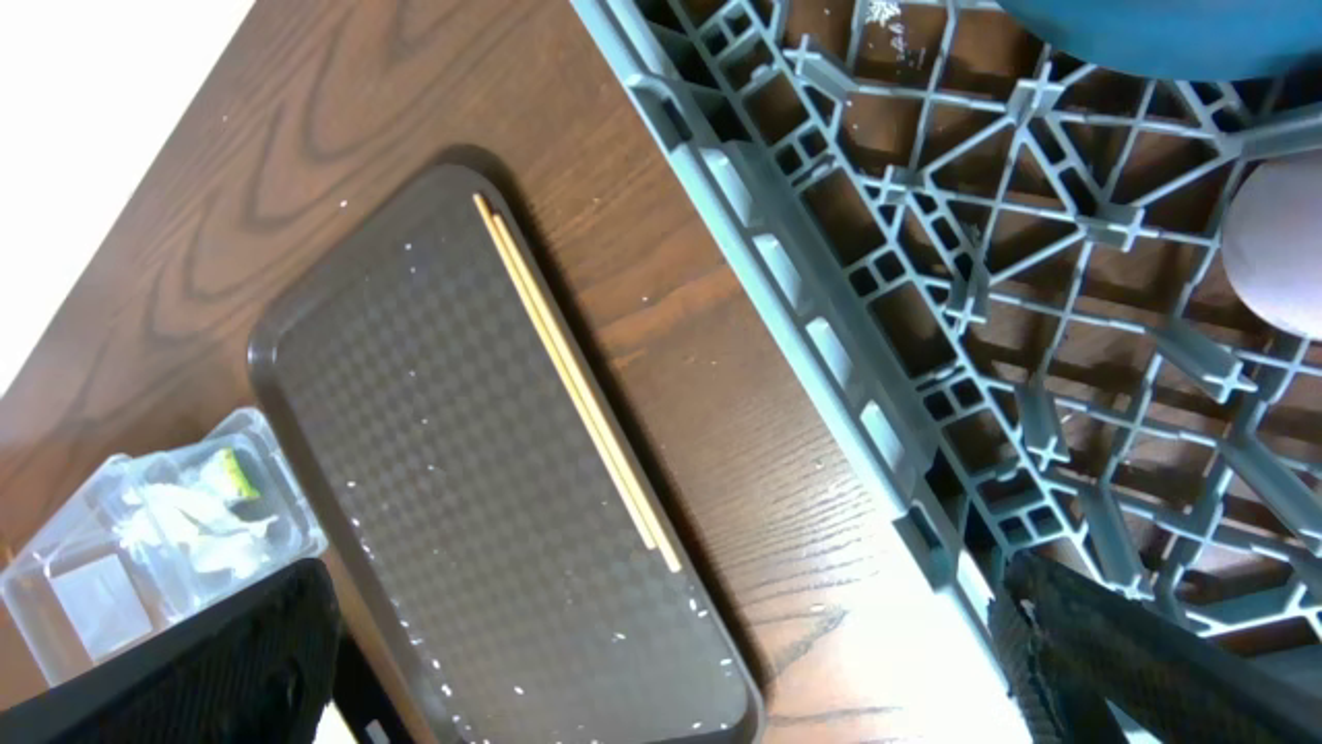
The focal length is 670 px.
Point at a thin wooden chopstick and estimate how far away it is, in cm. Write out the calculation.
Position in the image: (626, 482)
Edge pixels: (482, 197), (672, 571)
Apparent size = √((672 - 482)² + (571 - 197)²) = 419 px
Actual size ≈ 25.5 cm
Distance = focal length · actual size / apparent size = 670 · 25.5 / 419 = 40.8 cm
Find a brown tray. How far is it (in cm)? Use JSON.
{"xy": [562, 643], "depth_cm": 46.6}
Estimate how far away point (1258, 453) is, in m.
0.25
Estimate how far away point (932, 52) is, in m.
0.29
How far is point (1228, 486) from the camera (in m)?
0.28
